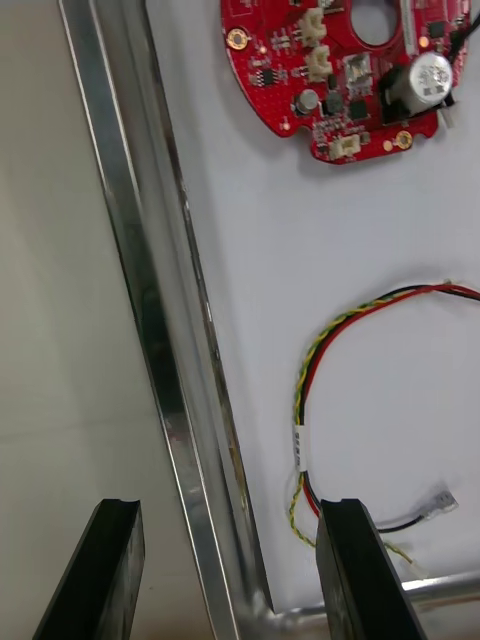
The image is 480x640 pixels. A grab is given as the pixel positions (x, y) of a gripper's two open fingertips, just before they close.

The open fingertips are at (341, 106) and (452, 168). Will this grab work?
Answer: No

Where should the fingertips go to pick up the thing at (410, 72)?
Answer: [[394, 150], [436, 47]]

